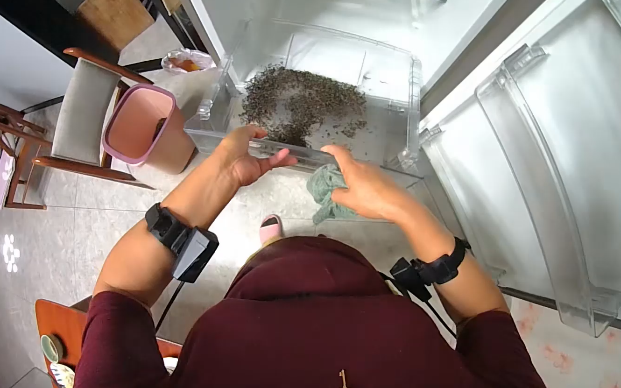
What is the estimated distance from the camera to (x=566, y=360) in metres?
0.745

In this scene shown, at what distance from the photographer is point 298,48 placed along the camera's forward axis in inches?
26.47

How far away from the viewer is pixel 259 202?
1.408 m

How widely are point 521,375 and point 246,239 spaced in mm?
1302

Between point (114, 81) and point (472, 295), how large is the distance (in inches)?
49.76

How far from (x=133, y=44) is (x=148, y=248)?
2.108 meters

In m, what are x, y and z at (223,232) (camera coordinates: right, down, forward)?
(-0.430, 0.187, 1.361)

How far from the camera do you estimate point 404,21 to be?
0.652 meters

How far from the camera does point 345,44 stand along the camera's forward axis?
0.636 meters

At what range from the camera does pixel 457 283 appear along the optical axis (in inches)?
13.03

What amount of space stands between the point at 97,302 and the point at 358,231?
126.2 cm

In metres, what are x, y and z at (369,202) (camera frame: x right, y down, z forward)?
(0.074, 0.010, 0.353)

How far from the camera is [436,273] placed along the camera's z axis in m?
0.338

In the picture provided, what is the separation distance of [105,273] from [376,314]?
1.068 feet

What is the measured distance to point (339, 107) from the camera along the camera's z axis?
0.614 meters

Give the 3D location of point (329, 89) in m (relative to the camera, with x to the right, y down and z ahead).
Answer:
(0.041, -0.239, 0.621)

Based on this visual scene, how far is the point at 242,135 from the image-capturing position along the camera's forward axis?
392mm
